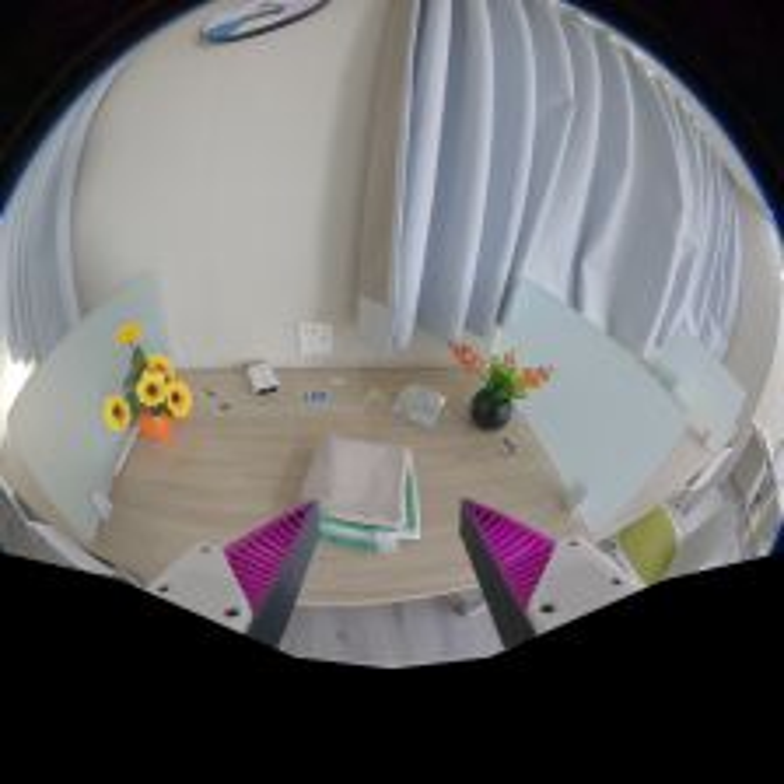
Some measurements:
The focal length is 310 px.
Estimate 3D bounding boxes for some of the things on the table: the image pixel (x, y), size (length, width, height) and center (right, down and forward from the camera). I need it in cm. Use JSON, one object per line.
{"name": "folded towel", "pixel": [351, 481], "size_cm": [18.5, 18.0, 3.0], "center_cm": [-6.2, 16.4, 54.2]}

